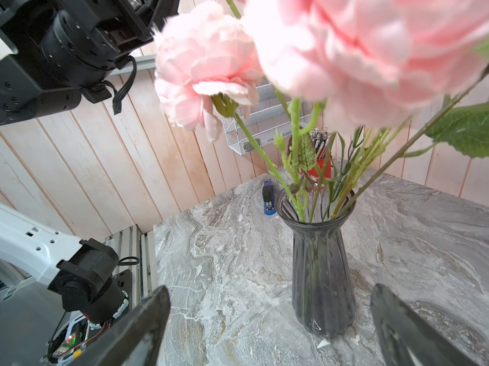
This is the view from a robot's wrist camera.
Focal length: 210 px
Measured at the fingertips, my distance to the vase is 23.0 cm.
